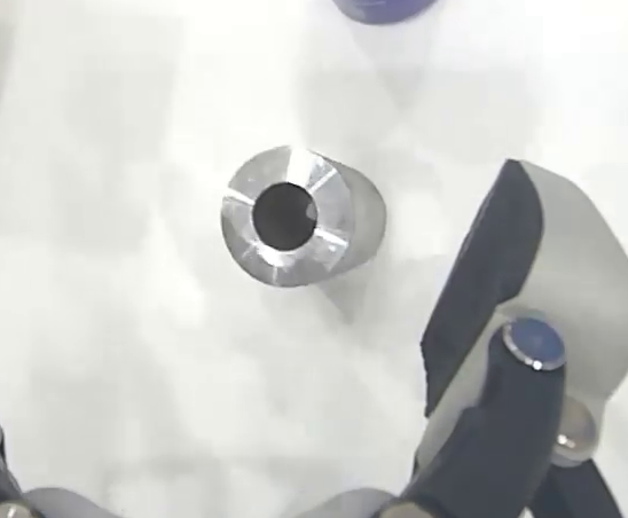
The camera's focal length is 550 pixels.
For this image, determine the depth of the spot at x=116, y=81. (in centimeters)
Approximately 21.8 centimeters.
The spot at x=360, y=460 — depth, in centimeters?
Approximately 20.0 centimeters.
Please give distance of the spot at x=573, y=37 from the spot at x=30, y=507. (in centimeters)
Approximately 17.7 centimeters.
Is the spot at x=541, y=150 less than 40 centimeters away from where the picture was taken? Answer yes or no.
Yes.
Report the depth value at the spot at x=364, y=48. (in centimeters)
Approximately 18.6 centimeters.
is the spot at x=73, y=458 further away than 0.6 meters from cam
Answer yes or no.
No.
